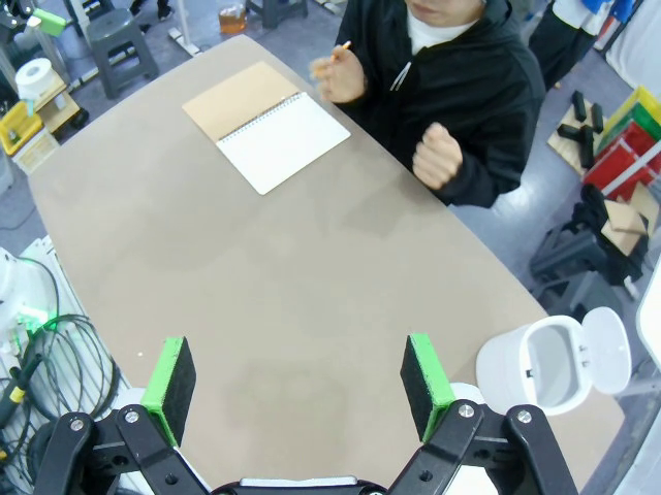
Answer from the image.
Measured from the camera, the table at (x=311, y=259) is fifty-nine centimetres away.
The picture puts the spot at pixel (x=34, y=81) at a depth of one hundred twenty-five centimetres.
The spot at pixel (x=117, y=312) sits fifty-three centimetres from the camera.
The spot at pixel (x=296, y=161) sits sixty-five centimetres from the camera.
